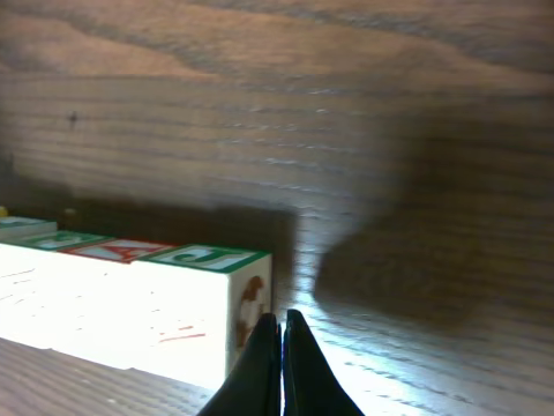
[request] i need the depth for the point at (x=227, y=143)
[m] Format: JSON
[reply] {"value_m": 0.120}
[request] How far apart are the point at (x=284, y=342) and the point at (x=6, y=138) in real space, point to point (m)? Format: JSON
[reply] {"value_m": 0.149}
[request] How far does the point at (x=120, y=224) lie from the point of view of this shot (m)? Format: JSON
[reply] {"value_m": 0.137}
[request] Relative to the camera, is the point at (x=165, y=105) nearer than the point at (x=284, y=342)? Format: JSON
[reply] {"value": false}
